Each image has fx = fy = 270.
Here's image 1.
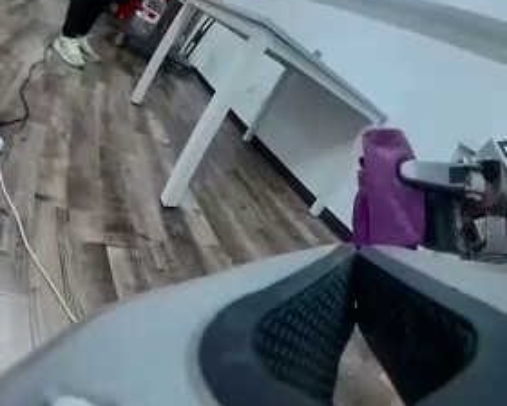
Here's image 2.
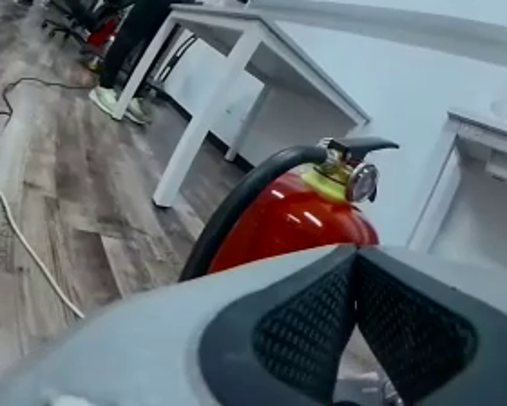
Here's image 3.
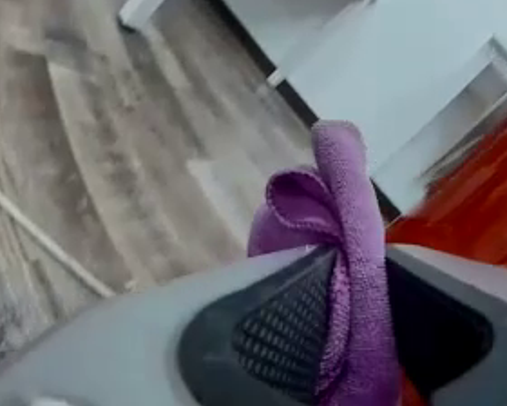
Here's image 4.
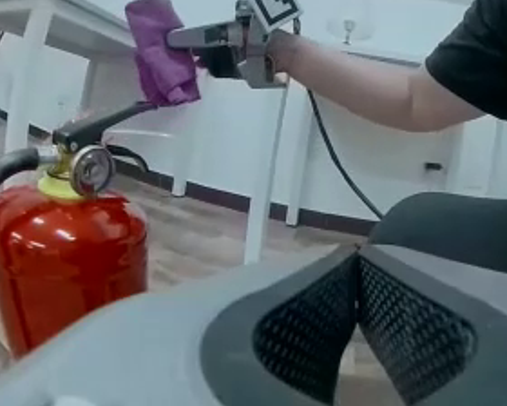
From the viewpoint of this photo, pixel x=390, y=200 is 1.2 m away.
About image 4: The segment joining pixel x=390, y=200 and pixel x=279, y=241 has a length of 0.5 m.
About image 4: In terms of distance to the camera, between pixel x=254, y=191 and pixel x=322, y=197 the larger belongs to pixel x=322, y=197.
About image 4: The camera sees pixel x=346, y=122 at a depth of 1.2 m.
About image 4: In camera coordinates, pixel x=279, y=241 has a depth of 1.2 m.
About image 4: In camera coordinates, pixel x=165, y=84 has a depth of 0.4 m.
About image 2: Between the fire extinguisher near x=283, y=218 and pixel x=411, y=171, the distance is 1.3 m.
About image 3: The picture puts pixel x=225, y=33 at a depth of 1.3 m.
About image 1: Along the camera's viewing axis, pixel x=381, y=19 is 1.4 m out.
